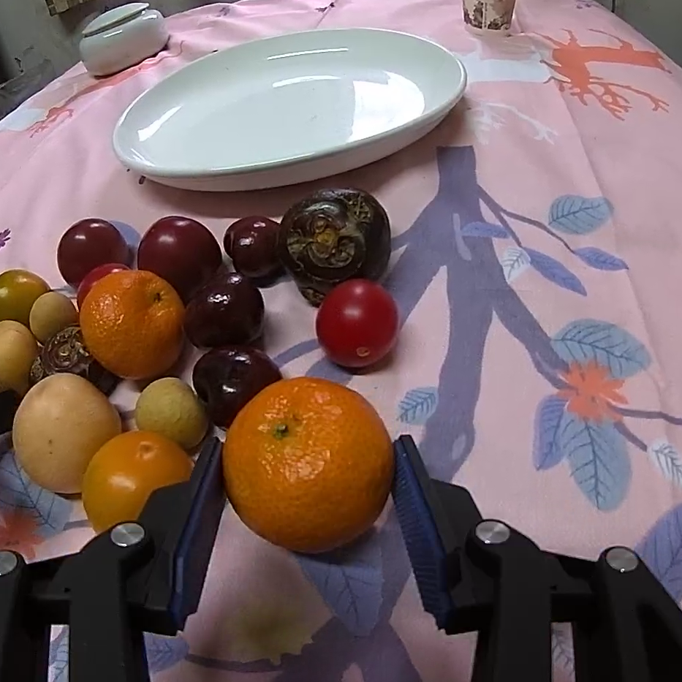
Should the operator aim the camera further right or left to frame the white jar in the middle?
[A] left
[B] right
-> [A]
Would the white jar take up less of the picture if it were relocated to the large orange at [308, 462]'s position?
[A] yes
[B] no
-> [B]
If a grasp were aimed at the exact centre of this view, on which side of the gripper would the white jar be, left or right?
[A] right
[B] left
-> [B]
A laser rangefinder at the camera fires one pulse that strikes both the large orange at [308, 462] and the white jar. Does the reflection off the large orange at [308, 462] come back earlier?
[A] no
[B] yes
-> [B]
